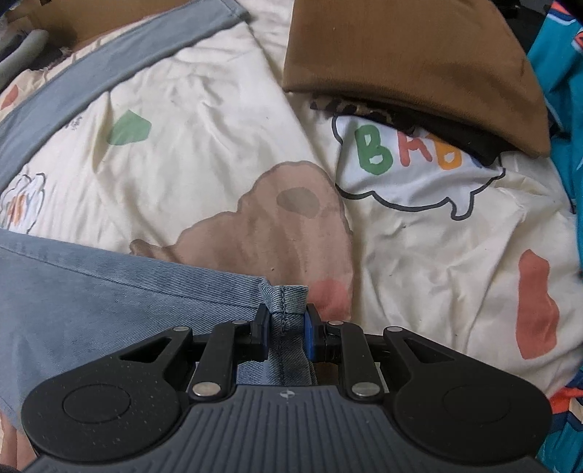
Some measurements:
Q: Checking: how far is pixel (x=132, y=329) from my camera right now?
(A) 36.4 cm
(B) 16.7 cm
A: B
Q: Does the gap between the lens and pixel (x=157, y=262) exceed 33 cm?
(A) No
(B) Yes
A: A
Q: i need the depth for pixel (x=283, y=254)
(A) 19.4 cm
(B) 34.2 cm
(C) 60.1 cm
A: A
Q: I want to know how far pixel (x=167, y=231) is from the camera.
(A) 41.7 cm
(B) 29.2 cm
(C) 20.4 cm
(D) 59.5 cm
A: C
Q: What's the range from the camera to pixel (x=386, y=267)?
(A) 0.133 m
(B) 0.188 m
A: B
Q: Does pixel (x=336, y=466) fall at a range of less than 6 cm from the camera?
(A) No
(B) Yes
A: B
